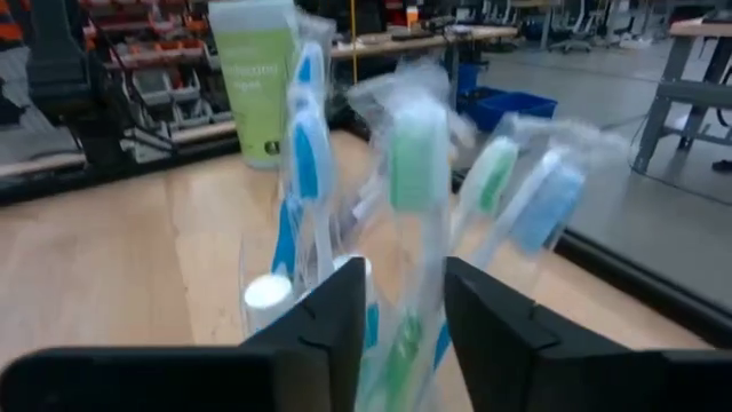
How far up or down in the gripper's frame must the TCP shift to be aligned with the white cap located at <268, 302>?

4.2 centimetres down

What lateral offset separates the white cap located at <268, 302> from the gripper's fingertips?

5.5 centimetres left

